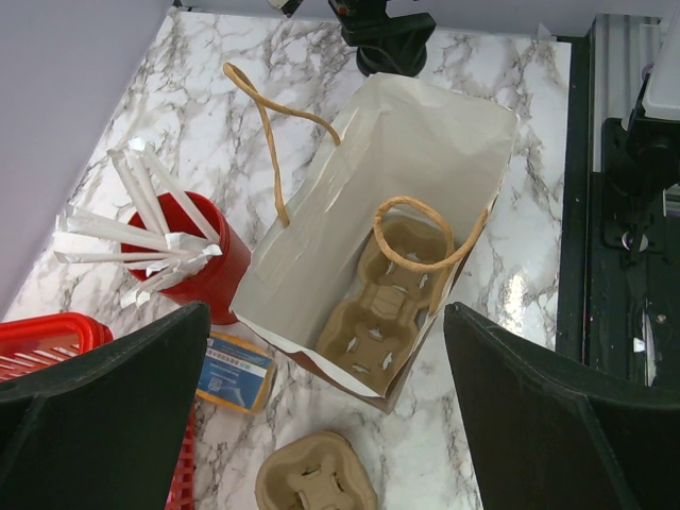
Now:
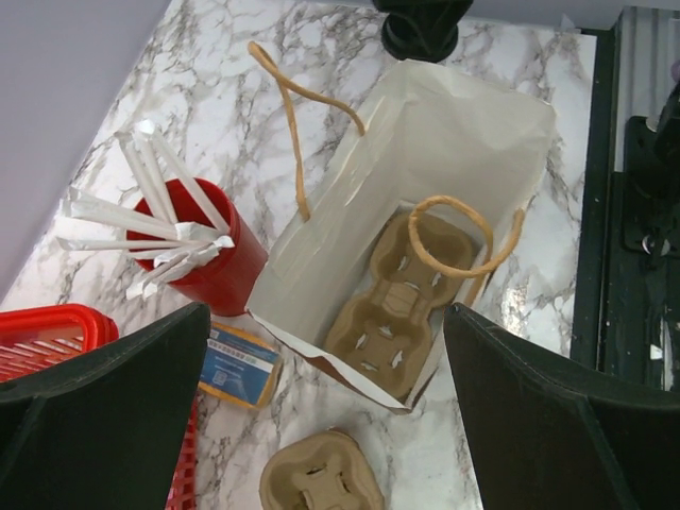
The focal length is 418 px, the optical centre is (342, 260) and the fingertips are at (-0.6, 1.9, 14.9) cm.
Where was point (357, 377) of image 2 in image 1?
[345, 377]
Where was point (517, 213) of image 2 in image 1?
[483, 212]
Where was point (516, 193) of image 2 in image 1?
[490, 195]
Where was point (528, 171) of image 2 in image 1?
[496, 173]
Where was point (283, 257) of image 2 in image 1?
[265, 262]
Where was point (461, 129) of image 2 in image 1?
[433, 136]
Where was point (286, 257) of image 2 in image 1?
[268, 262]
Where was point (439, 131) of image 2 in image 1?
[413, 138]
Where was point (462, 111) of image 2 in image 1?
[433, 119]
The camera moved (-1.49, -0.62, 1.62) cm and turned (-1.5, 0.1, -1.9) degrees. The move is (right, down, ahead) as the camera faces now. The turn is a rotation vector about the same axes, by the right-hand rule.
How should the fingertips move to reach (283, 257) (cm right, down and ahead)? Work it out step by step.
In image 1: (265, 262)
Lens distortion: small
Corrected for the turn = (265, 262) rotated by (1.5, -0.1, 1.9) degrees = (264, 248)
Parallax in x = 264 - 283 = -19 px
Pixels from centre = 264 - 342 = -78 px
Depth = (focal length × move right - pixels from centre × move ahead) / parallax = (418 × (-1.49) - (-78) × 1.62) / (-19) = (-622.82 - (-126.36)) / (-19) = -496.46 / (-19) = 26.1 cm
Right of the camera = (x - centre x) × depth / focal length = (283 - 342) × 26.1 / 418 = -3.7 cm
Down from the camera = (y - centre y) × depth / focal length = (257 - 260) × 26.1 / 418 = -0.2 cm
From the fingertips = (right, down, depth) - fingertips = (-3.7, -0.2, 26.1) - (-0.6, 1.9, 14.9) = (-3.1, -2.1, 11.2) cm
Between the fingers? no
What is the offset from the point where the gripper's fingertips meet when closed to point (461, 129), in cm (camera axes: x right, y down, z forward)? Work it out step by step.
In image 1: (433, 136)
Lens distortion: small
Corrected for the turn = (433, 136) rotated by (1.5, -0.1, 1.9) degrees = (437, 127)
Parallax in x = 437 - 461 = -24 px
Pixels from centre = 437 - 342 = 95 px
Depth = (focal length × move right - pixels from centre × move ahead) / parallax = (418 × (-1.49) - 95 × 1.62) / (-24) = (-622.82 - 153.9) / (-24) = -776.72 / (-24) = 32.4 cm
Right of the camera = (x - centre x) × depth / focal length = (461 - 342) × 32.4 / 418 = 9.2 cm
Down from the camera = (y - centre y) × depth / focal length = (129 - 260) × 32.4 / 418 = -10.2 cm
From the fingertips = (right, down, depth) - fingertips = (9.2, -10.2, 32.4) - (-0.6, 1.9, 14.9) = (9.8, -12.1, 17.5) cm
Between the fingers? no
